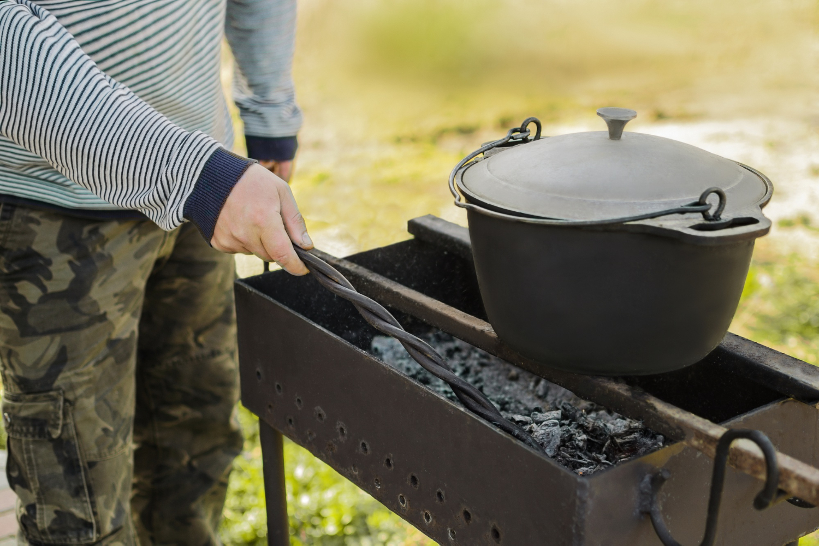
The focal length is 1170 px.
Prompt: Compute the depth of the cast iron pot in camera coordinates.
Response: From the viewpoint of this photo, the cast iron pot is 41.8 inches away.

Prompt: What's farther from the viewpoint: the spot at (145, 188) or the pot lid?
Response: Ranking the spot at (145, 188) and the pot lid by depth, the farther comes out as the spot at (145, 188).

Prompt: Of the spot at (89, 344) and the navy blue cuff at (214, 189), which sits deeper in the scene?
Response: Checking the spot at (89, 344) against the navy blue cuff at (214, 189), the farther from the camera turns out to be the spot at (89, 344).

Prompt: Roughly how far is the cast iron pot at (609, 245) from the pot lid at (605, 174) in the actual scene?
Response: As the crow flies, the cast iron pot at (609, 245) to the pot lid at (605, 174) is 3.1 inches.

